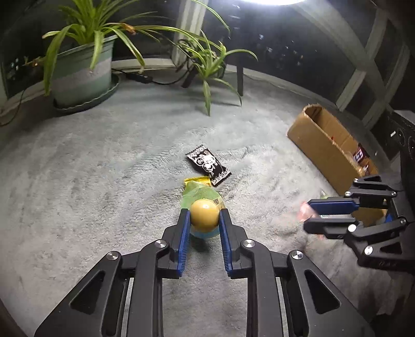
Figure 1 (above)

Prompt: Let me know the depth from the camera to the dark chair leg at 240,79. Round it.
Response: 0.29 m

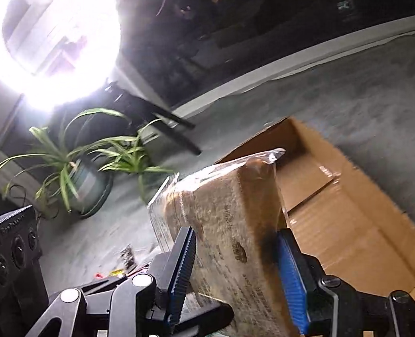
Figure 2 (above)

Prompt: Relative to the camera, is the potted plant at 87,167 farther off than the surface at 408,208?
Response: Yes

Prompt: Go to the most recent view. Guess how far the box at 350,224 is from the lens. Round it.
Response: 0.23 m

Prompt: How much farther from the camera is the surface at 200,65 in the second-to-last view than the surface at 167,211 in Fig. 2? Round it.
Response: 0.05 m

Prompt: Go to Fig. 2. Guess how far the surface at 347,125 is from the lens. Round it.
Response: 0.31 m

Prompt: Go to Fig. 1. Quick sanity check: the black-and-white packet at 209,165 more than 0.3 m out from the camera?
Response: No

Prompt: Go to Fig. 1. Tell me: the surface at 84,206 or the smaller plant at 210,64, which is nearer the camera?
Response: The surface at 84,206

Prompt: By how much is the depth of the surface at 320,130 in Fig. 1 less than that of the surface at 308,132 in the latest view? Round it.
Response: 0.07 m

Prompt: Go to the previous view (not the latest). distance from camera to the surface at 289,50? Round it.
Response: 0.37 m

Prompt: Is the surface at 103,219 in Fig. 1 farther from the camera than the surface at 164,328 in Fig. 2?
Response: Yes

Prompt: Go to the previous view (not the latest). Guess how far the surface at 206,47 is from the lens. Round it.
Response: 0.21 m

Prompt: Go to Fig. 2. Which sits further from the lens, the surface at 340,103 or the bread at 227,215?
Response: The surface at 340,103

